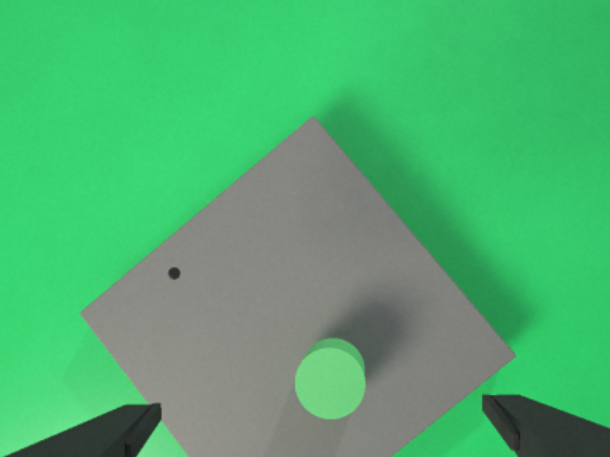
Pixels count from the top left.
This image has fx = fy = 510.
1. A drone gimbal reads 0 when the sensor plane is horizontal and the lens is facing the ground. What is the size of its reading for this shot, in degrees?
About 7 deg.
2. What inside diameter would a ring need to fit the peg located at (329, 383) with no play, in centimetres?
About 2.3 cm.
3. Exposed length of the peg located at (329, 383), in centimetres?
About 2.0 cm.
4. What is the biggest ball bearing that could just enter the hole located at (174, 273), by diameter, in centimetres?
About 0.5 cm.
